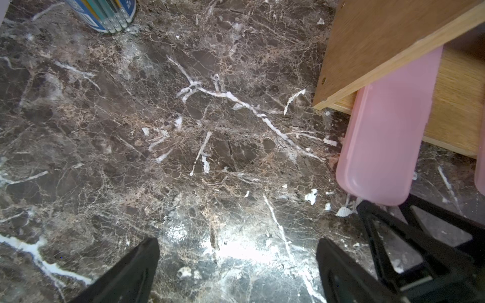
[request] fingers to the pink case near (376, 165) how far
Measure in centimetres.
[reply] 16.9 cm
